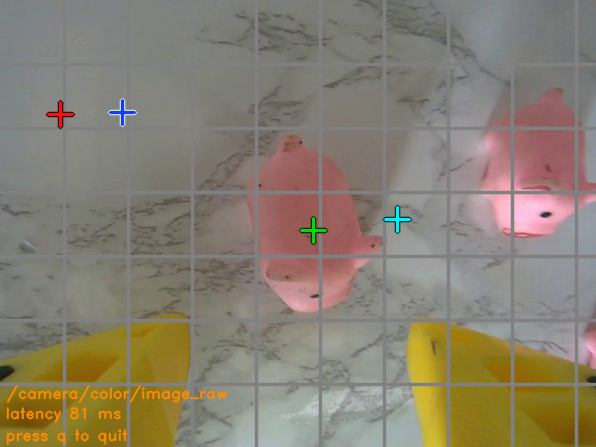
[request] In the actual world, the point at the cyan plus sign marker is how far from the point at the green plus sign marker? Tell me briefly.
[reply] Roughly 4.6 cm.
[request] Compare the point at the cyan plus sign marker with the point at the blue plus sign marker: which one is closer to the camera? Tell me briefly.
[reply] The point at the blue plus sign marker is the nearer one.
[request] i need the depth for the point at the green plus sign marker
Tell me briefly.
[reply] Maybe 9.5 cm.
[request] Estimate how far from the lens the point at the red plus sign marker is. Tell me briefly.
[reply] Approximately 10.3 cm.
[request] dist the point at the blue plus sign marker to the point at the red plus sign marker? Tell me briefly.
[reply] Just about 1.7 cm.
